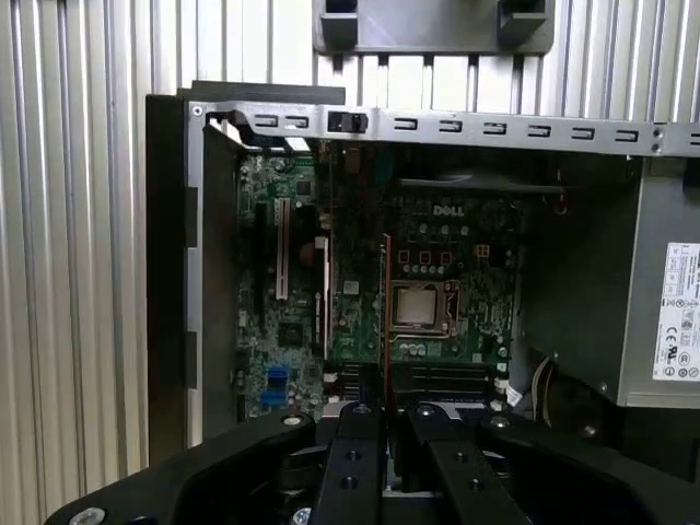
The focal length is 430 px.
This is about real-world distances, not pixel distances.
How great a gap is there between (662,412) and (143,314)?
1.472 feet

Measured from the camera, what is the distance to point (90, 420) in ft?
1.32

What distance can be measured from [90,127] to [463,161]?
0.33m

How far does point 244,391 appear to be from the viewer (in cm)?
39.3

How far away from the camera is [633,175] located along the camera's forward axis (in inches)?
9.38

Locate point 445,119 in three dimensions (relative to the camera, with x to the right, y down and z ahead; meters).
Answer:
(0.047, -0.073, 0.213)

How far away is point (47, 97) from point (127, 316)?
203 millimetres

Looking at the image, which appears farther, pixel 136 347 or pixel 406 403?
pixel 136 347

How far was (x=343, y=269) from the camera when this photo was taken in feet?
1.25

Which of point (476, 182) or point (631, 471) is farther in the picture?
point (476, 182)

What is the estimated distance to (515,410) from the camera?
0.40 meters

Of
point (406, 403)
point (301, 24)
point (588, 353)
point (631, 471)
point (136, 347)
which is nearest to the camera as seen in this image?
point (631, 471)

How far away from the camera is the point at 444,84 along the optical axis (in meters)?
0.37

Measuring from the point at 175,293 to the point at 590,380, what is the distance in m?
0.26

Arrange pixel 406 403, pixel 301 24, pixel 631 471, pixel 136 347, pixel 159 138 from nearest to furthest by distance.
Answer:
1. pixel 631 471
2. pixel 406 403
3. pixel 159 138
4. pixel 301 24
5. pixel 136 347

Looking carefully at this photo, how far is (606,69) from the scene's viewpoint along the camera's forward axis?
37.0 cm

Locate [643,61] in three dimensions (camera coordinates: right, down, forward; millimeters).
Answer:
(253, -177, 369)

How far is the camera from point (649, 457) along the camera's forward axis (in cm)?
35.5

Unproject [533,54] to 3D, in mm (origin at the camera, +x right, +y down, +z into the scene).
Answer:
(157, -183, 368)

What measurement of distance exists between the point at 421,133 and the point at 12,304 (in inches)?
15.86

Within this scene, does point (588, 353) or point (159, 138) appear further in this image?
point (588, 353)

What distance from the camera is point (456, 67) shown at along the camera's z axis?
1.215 feet

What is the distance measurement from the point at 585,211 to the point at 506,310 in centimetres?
12.5
